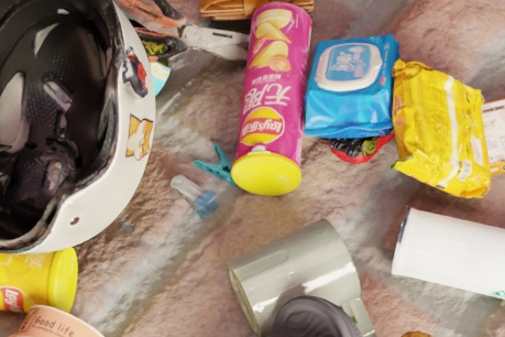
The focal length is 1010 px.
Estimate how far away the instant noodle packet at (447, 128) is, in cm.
99.8
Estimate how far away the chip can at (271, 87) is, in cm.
107.5
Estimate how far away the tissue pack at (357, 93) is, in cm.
105.8
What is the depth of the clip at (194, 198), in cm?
105.0
